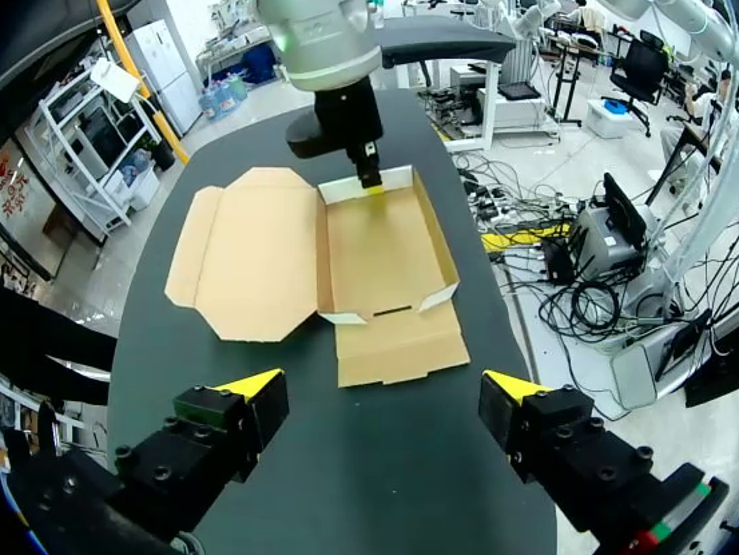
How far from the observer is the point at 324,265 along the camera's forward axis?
0.34 m

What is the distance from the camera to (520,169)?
4.686 ft

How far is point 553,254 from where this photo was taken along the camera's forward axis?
988 millimetres

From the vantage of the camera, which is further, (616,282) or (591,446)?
(616,282)

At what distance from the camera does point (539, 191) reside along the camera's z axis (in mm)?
1318

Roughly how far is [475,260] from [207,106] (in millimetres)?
4117

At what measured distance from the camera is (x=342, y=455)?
24.8 cm

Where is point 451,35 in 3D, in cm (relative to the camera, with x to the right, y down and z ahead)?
(38.6, -120.7, 97.5)

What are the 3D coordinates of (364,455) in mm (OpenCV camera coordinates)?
(-8, 179, 245)

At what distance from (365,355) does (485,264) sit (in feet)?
0.59

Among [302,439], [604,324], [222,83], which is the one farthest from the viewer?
[222,83]

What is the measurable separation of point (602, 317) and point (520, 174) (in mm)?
980

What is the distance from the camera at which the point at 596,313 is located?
0.81 meters

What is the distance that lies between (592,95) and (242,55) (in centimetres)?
482.4

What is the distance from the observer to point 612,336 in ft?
2.43

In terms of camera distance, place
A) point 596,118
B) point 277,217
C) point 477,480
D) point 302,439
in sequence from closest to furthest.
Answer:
point 477,480
point 302,439
point 277,217
point 596,118

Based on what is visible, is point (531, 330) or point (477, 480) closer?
point (477, 480)

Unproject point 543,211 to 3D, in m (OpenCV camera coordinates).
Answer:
(0.886, -0.336, 1.222)

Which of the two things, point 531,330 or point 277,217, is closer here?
point 277,217

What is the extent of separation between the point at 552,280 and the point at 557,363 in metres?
0.33

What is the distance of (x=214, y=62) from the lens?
290.2 cm

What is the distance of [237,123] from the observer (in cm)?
265.8

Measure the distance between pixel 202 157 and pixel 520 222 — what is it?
1.33 meters
